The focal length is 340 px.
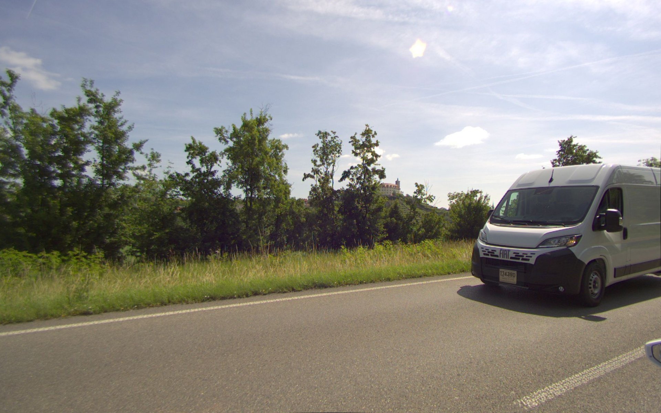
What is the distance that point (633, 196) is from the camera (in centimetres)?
694

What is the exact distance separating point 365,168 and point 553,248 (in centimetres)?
1811

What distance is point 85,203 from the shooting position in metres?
15.6

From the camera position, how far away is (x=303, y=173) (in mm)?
25665

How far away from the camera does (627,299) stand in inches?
235

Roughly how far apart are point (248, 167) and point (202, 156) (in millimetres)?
3322

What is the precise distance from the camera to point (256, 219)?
70.9ft

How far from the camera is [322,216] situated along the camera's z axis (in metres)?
25.6

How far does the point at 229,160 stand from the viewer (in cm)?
2213

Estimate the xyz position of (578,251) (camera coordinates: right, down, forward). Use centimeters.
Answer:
(408, 68, 564)

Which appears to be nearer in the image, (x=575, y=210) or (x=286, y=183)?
(x=575, y=210)

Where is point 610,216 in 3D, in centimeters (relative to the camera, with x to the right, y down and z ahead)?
(513, 13, 626)

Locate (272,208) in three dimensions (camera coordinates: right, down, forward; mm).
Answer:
(-3599, -55, 20080)

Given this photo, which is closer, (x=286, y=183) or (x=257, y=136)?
(x=257, y=136)

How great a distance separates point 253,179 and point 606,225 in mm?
18952

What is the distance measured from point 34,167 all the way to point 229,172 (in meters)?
8.51

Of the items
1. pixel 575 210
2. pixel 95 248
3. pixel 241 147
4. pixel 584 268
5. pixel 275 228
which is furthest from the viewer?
pixel 275 228

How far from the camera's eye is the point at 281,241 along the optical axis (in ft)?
76.4

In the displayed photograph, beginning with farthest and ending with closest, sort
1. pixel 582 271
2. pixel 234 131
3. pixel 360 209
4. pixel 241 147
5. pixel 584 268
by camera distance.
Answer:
pixel 360 209
pixel 234 131
pixel 241 147
pixel 584 268
pixel 582 271

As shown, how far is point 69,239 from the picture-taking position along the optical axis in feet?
50.2

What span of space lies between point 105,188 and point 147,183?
4.46 metres

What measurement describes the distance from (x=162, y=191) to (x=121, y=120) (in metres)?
4.18

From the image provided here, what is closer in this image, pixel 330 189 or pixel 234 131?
pixel 234 131
